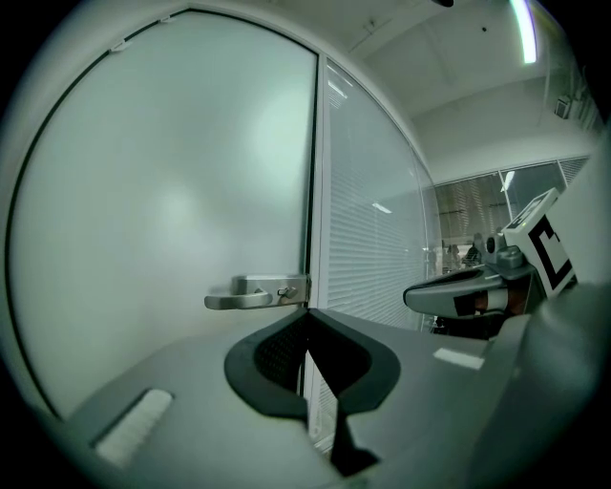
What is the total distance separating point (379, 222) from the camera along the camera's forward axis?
550 millimetres

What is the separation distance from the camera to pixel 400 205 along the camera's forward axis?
694 millimetres

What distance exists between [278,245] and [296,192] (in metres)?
0.146

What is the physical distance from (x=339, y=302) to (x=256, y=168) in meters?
0.412

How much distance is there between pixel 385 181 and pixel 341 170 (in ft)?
1.064

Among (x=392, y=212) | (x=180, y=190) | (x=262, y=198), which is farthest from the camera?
(x=392, y=212)

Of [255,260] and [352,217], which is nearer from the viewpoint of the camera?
[255,260]

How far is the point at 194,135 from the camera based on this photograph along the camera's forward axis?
0.220 meters

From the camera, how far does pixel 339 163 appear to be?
0.442 metres

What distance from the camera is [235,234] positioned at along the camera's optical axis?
26.8 cm

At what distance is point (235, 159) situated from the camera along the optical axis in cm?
27.3

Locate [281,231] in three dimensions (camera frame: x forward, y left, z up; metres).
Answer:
(0.326, 0.058, 0.022)

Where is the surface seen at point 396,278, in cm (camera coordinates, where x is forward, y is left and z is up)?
(60.2, -42.4, -17.5)

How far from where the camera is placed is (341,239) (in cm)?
41.4

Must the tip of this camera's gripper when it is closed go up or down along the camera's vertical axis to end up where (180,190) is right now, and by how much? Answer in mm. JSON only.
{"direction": "up", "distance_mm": 149}

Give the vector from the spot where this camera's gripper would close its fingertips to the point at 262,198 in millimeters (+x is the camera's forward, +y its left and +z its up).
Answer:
(196, 107, 150)

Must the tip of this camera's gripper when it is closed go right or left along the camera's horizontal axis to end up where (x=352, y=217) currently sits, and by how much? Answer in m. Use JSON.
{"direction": "right", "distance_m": 0.143}

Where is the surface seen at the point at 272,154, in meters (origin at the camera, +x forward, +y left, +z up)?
(0.325, 0.085, 0.219)

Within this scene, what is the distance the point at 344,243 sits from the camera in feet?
1.378

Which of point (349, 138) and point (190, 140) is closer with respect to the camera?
point (190, 140)

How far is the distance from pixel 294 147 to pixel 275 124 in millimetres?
87

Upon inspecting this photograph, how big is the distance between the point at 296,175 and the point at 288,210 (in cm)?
10.3

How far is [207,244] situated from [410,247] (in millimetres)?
940

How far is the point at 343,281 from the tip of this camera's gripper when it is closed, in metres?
0.317

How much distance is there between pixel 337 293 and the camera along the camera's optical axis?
1.273ft

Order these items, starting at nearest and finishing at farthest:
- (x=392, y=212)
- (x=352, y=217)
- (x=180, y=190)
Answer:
(x=180, y=190)
(x=352, y=217)
(x=392, y=212)

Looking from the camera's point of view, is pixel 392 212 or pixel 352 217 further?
pixel 392 212
